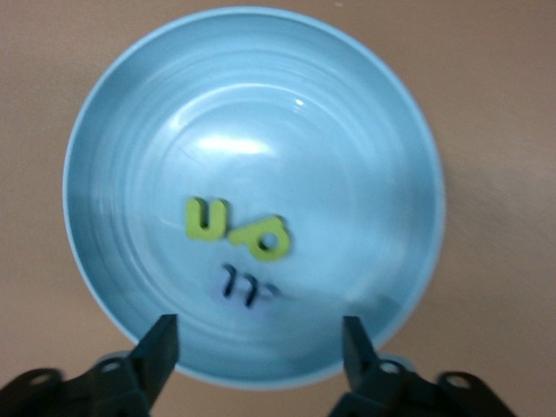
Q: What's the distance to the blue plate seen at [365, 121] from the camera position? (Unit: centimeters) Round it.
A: That's 18 cm.
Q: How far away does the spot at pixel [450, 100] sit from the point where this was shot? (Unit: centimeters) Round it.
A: Approximately 18 cm.
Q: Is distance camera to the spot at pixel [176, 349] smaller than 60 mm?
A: no
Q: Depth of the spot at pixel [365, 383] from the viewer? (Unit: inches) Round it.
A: Somewhere near 4 in.
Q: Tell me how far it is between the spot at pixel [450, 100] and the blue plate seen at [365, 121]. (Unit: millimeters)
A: About 50 mm apart.
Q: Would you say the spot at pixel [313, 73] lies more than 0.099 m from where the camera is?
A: yes
